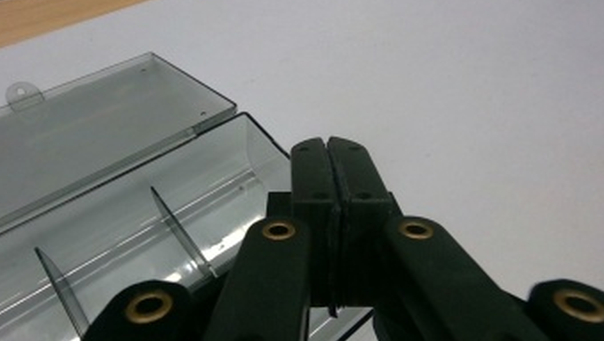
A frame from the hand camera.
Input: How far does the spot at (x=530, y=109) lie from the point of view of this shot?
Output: Roughly 31.2 cm
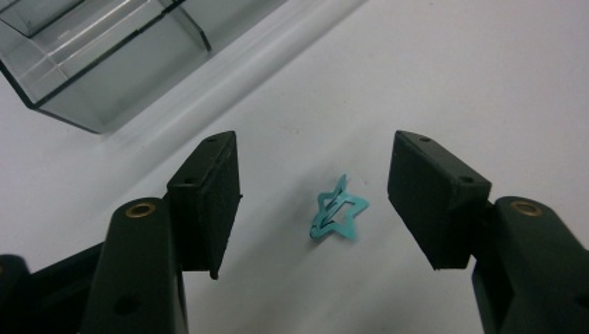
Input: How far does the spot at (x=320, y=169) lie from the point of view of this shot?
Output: Roughly 13.9 cm
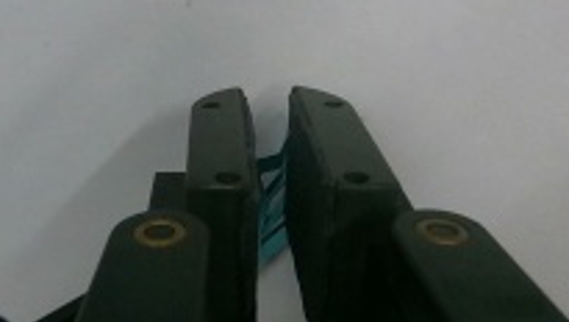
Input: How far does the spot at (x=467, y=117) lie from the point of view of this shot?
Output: Roughly 11.7 cm
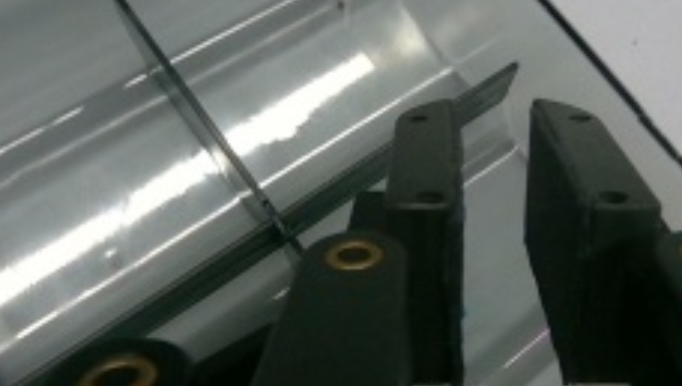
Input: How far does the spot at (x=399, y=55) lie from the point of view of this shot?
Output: Roughly 16.4 cm
